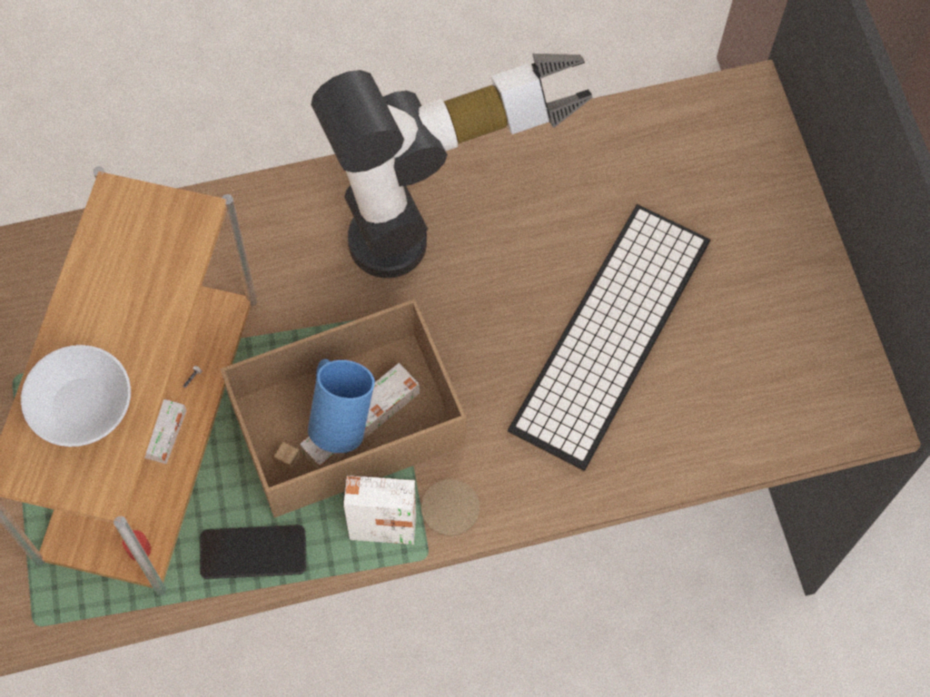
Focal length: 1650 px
Straight-line distance, the coaster seen at [450, 507] to the phone seen at [252, 552]: 29 cm.
distance from the mug seen at [340, 406] to the bowl seen at [75, 396] is roughly 38 cm
Relative to the camera, the coaster seen at [450, 507] sits at a depth of 242 cm.
The estimated depth of the bowl seen at [75, 396] from the camera is 212 cm.
The distance between the lens and the mug seen at [340, 406] is 231 cm.
The direct distance between the spot at [319, 450] and the spot at [404, 191] works out to 41 cm.
